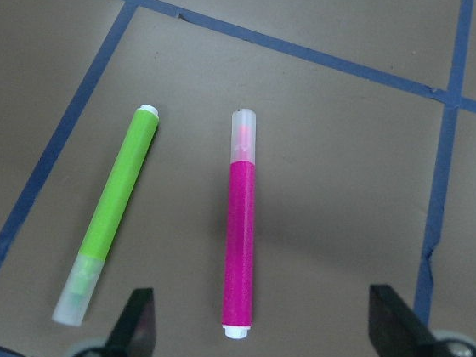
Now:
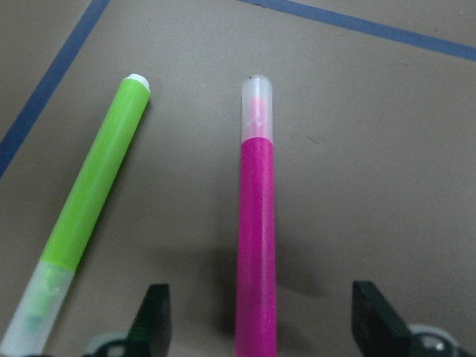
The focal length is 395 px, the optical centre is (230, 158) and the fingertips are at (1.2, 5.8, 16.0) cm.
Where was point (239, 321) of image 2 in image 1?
[225, 301]
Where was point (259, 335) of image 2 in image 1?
[240, 310]
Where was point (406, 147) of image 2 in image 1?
[358, 168]
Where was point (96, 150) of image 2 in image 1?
[118, 170]
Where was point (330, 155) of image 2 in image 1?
[299, 172]
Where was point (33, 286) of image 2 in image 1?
[74, 273]
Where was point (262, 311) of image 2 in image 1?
[242, 294]
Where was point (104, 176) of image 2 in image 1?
[123, 190]
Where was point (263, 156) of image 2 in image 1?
[246, 177]
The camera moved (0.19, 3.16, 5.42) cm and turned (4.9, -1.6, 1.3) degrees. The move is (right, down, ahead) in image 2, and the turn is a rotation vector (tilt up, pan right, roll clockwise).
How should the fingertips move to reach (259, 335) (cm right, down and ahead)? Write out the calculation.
Same point in image 1: (240, 310)
Lens distortion: small
Corrected for the turn = (240, 310) rotated by (-4.9, 1.6, -1.3) degrees = (256, 350)
Disparity in y = 350 − 335 = 15 px
Pixels from centre = 350 − 158 = 192 px
Depth = (focal length × move down − pixels from centre × move ahead) / disparity = (395 × 3.16 − 192 × 5.42) / 15 = (1248.2 − 1040.64) / 15 = 207.56 / 15 = 13.8 cm
Right of the camera = (x − centre x) × depth / focal length = (259 − 230) × 13.8 / 395 = 1.0 cm
Down from the camera = (y − centre y) × depth / focal length = (335 − 158) × 13.8 / 395 = 6.2 cm
From the fingertips = (right, down, depth) − fingertips = (1.0, 6.2, 13.8) − (1.2, 5.8, 16.0) = (-0.2, 0.4, -2.2) cm
Is that point where the fingertips would close? yes
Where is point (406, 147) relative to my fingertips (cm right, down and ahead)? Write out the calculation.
Same point in image 1: (358, 168)
Lens distortion: small
Corrected for the turn = (358, 168) rotated by (-4.9, 1.6, -1.3) degrees = (372, 199)
Disparity in y = 199 − 147 = 52 px
Pixels from centre = 199 − 158 = 41 px
Depth = (focal length × move down − pixels from centre × move ahead) / disparity = (395 × 3.16 − 41 × 5.42) / 52 = (1248.2 − 222.22) / 52 = 1025.98 / 52 = 19.7 cm
Right of the camera = (x − centre x) × depth / focal length = (406 − 230) × 19.7 / 395 = 8.8 cm
Down from the camera = (y − centre y) × depth / focal length = (147 − 158) × 19.7 / 395 = -0.5 cm
From the fingertips = (right, down, depth) − fingertips = (8.8, -0.5, 19.7) − (1.2, 5.8, 16.0) = (7.6, -6.3, 3.7) cm
Is that point where the fingertips would close? no
